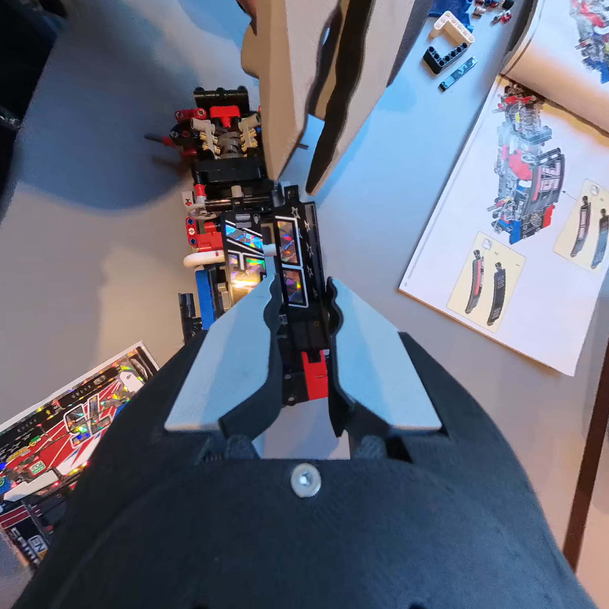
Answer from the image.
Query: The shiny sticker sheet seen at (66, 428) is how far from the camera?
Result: 8.0 in
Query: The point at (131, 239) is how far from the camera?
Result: 8.5 in
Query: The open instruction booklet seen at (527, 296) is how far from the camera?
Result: 10.0 in
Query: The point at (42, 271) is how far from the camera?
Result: 8.1 in
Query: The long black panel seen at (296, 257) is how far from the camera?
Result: 5.4 in
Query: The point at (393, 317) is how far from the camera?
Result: 9.5 in
